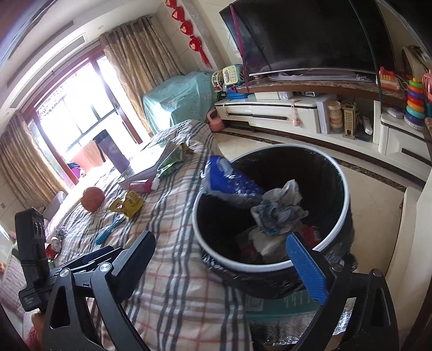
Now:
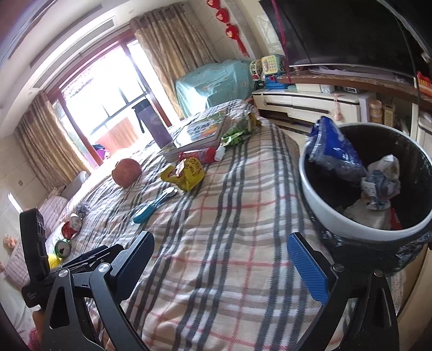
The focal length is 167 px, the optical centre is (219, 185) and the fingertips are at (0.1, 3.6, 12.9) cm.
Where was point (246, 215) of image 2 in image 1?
[161, 238]
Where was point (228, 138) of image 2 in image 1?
[161, 170]
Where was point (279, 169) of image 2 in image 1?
[188, 200]
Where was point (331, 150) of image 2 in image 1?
[217, 186]
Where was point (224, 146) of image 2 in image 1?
[158, 177]
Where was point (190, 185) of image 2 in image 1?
[130, 214]
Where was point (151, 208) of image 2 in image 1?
[107, 232]
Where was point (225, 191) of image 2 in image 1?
[152, 219]
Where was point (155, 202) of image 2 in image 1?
[110, 227]
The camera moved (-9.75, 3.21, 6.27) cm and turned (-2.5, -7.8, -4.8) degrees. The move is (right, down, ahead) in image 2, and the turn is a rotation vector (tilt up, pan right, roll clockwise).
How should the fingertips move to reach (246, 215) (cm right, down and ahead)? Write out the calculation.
Same point in image 1: (161, 238)
Lens distortion: too large to triangulate
Depth by eye ~ 19.9 cm
Right of the camera = (x - centre x) * depth / focal length = (246 - 219) * 19.9 / 167 = 3.2 cm
Down from the camera = (y - centre y) * depth / focal length = (215 - 185) * 19.9 / 167 = 3.6 cm
From the fingertips = (right, down, depth) - fingertips = (3.2, 3.6, 19.9) - (0.1, 3.6, 12.9) = (3.1, 0.0, 7.0) cm
Between the fingers? no
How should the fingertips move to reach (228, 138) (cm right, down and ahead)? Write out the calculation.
Same point in image 1: (161, 170)
Lens distortion: too large to triangulate
Depth by eye ~ 31.9 cm
Right of the camera = (x - centre x) * depth / focal length = (228 - 219) * 31.9 / 167 = 1.7 cm
Down from the camera = (y - centre y) * depth / focal length = (138 - 185) * 31.9 / 167 = -9.0 cm
From the fingertips = (right, down, depth) - fingertips = (1.7, -9.0, 31.9) - (0.1, 3.6, 12.9) = (1.6, -12.6, 19.0) cm
Between the fingers? no
